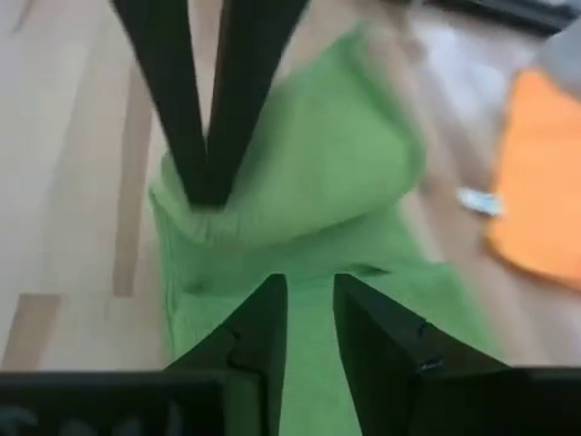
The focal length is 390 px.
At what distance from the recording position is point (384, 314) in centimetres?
8.1

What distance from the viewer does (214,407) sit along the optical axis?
0.036 metres

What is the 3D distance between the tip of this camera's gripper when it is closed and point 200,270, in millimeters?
89

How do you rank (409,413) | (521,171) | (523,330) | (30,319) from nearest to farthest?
(409,413)
(30,319)
(523,330)
(521,171)

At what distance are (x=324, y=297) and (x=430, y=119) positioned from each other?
21.0cm

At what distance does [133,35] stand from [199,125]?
0.92 inches

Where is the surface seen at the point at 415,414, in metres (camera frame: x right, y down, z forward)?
(0.021, 0.033, 0.066)

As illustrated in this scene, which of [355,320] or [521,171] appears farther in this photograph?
[521,171]

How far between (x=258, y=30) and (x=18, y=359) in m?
0.146

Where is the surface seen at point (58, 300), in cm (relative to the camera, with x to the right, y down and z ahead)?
(-9.6, 3.4, 15.8)

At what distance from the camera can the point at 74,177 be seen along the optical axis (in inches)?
7.54

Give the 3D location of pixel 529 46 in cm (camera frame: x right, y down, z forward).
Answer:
(29.0, -20.8, 49.0)

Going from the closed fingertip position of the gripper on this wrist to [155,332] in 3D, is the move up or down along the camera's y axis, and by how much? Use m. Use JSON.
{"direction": "down", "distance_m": 0.030}

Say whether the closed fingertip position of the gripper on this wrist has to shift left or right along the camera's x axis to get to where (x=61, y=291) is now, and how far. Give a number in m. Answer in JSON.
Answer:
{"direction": "left", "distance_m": 0.102}

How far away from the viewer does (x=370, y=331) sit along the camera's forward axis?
0.084 m

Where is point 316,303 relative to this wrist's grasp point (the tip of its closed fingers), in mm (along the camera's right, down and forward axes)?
(7, 20, 74)

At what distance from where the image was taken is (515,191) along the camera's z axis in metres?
0.308

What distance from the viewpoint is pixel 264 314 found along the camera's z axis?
0.078 m

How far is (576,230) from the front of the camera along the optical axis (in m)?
0.305

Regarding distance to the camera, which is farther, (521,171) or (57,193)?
(521,171)

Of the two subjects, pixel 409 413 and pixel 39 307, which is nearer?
pixel 409 413

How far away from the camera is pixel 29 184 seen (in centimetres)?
18.2

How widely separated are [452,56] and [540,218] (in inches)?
7.81

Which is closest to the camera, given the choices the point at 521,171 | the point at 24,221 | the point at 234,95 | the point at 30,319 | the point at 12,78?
the point at 234,95

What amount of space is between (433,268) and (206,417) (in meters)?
0.219

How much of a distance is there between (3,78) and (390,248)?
23.7 centimetres

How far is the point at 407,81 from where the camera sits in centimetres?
35.0
